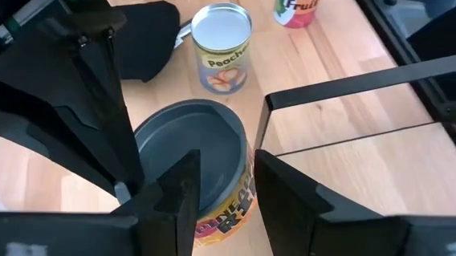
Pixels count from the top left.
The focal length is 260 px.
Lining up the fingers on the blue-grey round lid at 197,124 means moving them 13 mm to the left and 6 mm up.
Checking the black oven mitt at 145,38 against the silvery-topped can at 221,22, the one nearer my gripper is the silvery-topped can.
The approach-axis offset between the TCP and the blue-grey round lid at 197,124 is 23 mm.
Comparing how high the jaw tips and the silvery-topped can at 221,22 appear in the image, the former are lower.
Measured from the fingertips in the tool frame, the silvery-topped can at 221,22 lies 11 mm to the right, 53 mm up and 212 mm forward.
